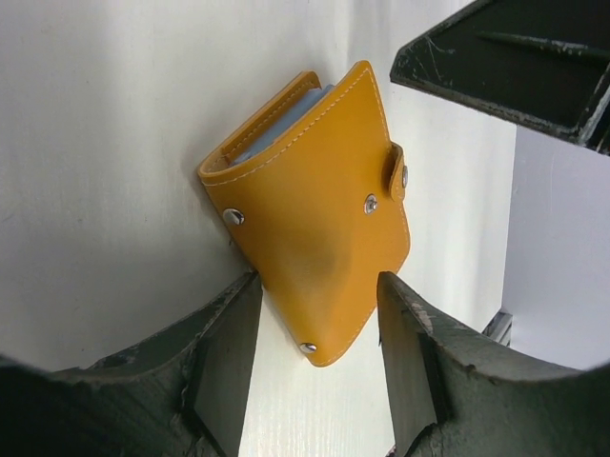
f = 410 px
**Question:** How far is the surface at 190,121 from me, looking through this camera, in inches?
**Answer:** 4.9 in.

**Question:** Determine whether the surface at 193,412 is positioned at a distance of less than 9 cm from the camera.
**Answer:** Yep.

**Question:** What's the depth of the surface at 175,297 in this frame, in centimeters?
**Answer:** 12.8 cm.

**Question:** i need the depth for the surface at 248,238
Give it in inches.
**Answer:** 5.5 in.

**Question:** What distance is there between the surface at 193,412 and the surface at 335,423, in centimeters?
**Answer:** 16.5 cm.

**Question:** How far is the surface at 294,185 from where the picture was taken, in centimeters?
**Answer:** 13.8 cm.

